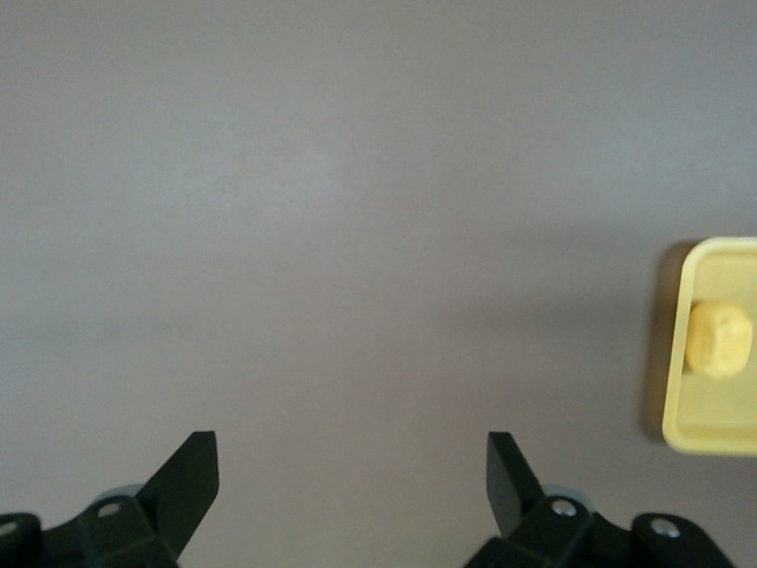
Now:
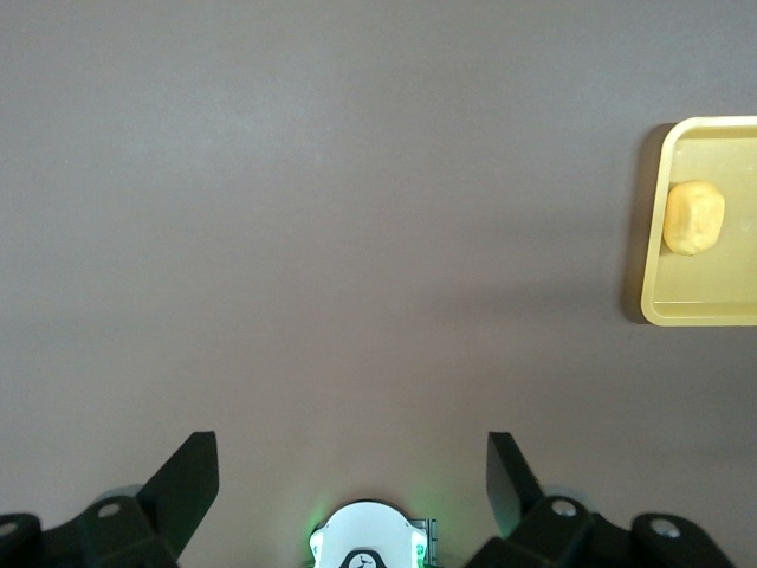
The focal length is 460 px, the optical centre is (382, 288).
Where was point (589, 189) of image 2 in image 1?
[606, 304]
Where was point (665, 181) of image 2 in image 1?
[687, 299]
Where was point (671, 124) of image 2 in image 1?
[693, 242]
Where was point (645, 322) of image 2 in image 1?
[666, 445]
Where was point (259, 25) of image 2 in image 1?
[273, 134]
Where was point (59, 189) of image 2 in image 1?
[71, 283]
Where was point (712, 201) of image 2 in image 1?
[739, 327]
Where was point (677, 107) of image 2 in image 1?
[698, 225]
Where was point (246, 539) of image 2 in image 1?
out of view
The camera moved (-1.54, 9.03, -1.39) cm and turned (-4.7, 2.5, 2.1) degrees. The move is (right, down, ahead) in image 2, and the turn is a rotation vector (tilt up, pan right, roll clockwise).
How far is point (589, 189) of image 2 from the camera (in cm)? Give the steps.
Match in image 1: (606, 304)
Lens distortion: small
With the camera's turn undone = (606, 304) rotated by (4.7, -2.5, -2.1) degrees = (582, 259)
Parallax in y = 259 - 189 = 70 px
Pixels from centre = 259 - 288 = -29 px
Depth = (focal length * move down - pixels from centre * move ahead) / parallax = (460 * 9.03 - (-29) * (-1.39)) / 70 = (4153.8 - 40.31) / 70 = 4113.49 / 70 = 58.8 cm
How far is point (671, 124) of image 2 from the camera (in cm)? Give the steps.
Match in image 1: (693, 242)
Lens distortion: small
With the camera's turn undone = (693, 242) rotated by (4.7, -2.5, -2.1) degrees = (666, 194)
Parallax in y = 194 - 124 = 70 px
Pixels from centre = 194 - 288 = -94 px
Depth = (focal length * move down - pixels from centre * move ahead) / parallax = (460 * 9.03 - (-94) * (-1.39)) / 70 = (4153.8 - 130.66) / 70 = 4023.14 / 70 = 57.5 cm
